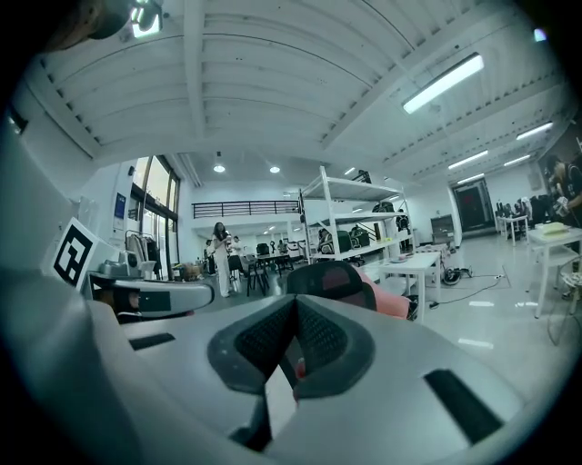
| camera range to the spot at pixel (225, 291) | 2.8 m |
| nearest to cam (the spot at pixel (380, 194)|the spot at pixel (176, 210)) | the spot at pixel (380, 194) |
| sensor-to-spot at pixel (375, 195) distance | 2.3 m |
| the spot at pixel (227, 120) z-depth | 1.5 m |
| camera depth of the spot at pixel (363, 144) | 2.3 m |
